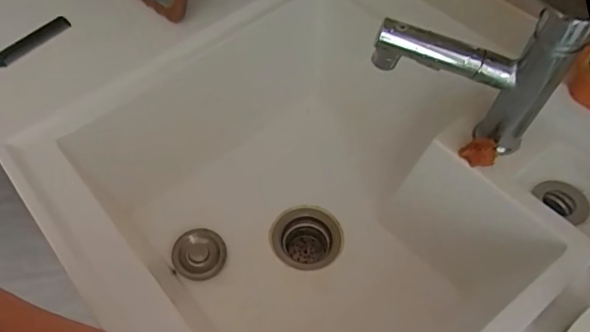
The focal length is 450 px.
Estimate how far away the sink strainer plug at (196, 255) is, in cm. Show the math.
Edges: (171, 255), (227, 255)
Physical span ≈ 8.8 cm
Apparent span = 227 - 171 = 56 px
Distance = focal length · physical span / apparent span = 450 · 8.8 / 56 = 70.7 cm
